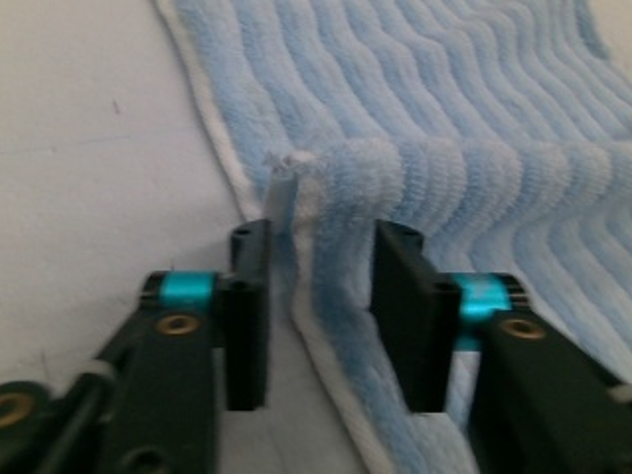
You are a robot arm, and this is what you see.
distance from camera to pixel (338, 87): 16.6 cm
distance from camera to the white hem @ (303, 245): 9.9 cm
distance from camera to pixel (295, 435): 9.6 cm
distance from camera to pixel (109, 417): 5.0 cm
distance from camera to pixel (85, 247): 10.0 cm
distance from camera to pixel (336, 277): 10.2 cm
